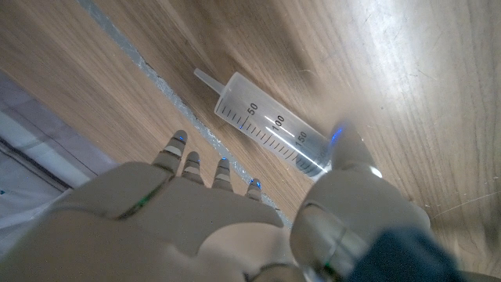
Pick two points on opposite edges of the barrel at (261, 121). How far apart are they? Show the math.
True size ≈ 4.4 cm
Opposite edges: (250, 136), (276, 101)
Size in pixels = √((276 - 250)² + (136 - 101)²) = 44 px
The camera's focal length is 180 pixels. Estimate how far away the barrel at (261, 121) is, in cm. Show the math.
Depth = focal length × true size / size in pixels = 180 × 4.4 / 44 = 18.0 cm
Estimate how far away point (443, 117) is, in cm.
17.6
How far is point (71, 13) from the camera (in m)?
0.203
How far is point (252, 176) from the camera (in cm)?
30.3
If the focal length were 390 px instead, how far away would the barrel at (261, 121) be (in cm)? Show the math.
Depth = focal length × true size / size in pixels = 390 × 4.4 / 44 = 39.0 cm
